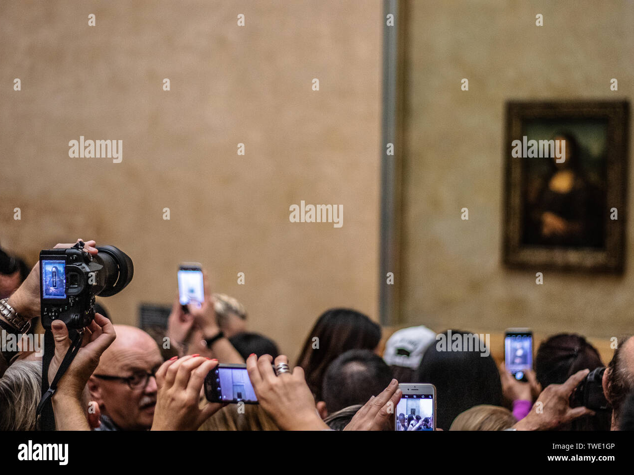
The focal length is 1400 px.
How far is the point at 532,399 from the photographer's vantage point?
6067mm

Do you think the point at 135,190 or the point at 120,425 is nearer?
the point at 120,425

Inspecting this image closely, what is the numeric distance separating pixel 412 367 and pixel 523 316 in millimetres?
6436

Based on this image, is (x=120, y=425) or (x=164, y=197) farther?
(x=164, y=197)

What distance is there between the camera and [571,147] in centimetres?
1330

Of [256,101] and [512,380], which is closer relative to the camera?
[512,380]

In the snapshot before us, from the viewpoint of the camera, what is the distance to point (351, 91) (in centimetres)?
1410

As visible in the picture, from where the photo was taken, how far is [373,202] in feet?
46.4

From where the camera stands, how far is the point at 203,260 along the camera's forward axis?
15.1 meters

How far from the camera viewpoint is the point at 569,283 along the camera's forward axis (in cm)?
1354

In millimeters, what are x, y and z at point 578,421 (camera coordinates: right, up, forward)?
(914, -642, 4911)

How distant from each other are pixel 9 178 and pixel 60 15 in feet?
6.20

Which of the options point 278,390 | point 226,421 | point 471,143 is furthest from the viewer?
point 471,143

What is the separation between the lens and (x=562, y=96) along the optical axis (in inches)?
530

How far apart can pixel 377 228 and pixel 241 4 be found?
110 inches

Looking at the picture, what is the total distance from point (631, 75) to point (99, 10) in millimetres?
5754

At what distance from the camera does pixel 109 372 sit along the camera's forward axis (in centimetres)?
532

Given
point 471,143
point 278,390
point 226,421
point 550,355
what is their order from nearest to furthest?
point 278,390 → point 226,421 → point 550,355 → point 471,143

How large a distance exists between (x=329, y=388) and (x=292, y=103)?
29.7ft

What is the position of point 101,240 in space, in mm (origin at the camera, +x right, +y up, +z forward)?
(-2360, -35, 15358)

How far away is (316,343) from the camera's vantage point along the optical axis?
7.09 m

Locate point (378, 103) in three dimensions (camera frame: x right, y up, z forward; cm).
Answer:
(61, 134, 1405)

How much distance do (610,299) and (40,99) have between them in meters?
6.56
